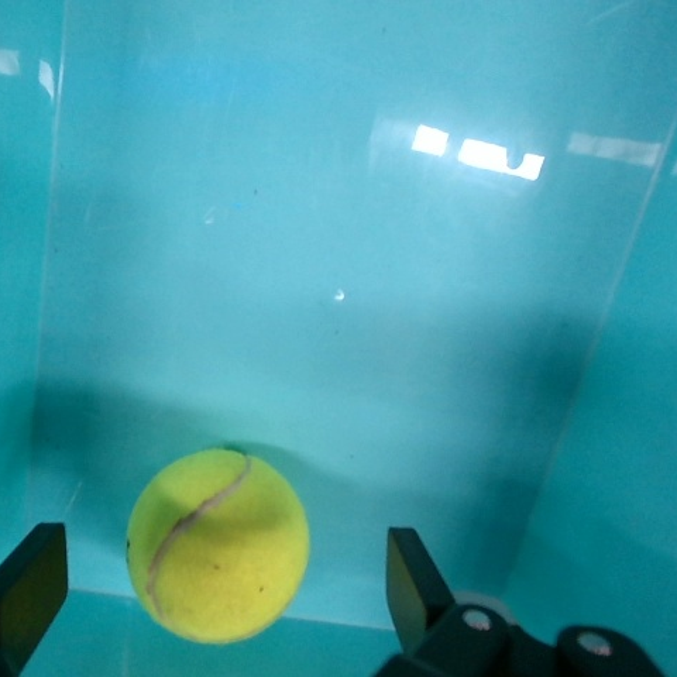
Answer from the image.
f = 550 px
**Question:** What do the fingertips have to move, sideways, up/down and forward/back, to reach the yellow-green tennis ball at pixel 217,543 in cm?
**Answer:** 0.4 centimetres to the left; 0.3 centimetres down; 0.3 centimetres forward

